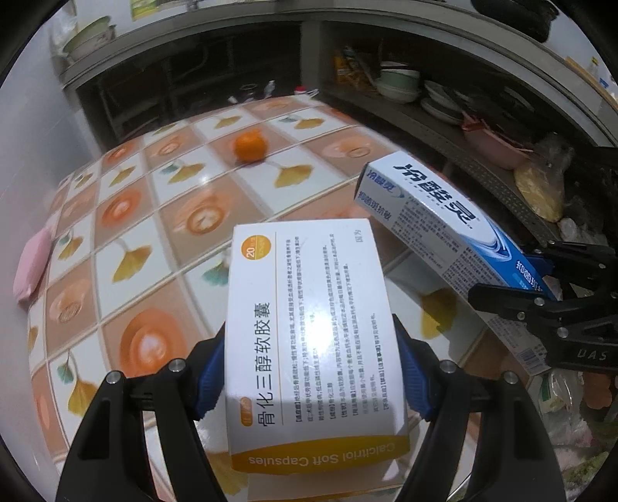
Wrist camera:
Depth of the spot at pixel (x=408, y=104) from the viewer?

approx. 26.7 in

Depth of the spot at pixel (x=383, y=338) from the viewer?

approx. 3.2 in

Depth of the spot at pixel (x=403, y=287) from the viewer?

approx. 7.0 in

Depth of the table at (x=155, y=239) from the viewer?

approx. 7.9 in

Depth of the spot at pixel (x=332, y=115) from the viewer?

approx. 13.5 in

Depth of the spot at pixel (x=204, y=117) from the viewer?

approx. 13.9 in

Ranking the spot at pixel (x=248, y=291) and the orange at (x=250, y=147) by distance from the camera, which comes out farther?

the orange at (x=250, y=147)

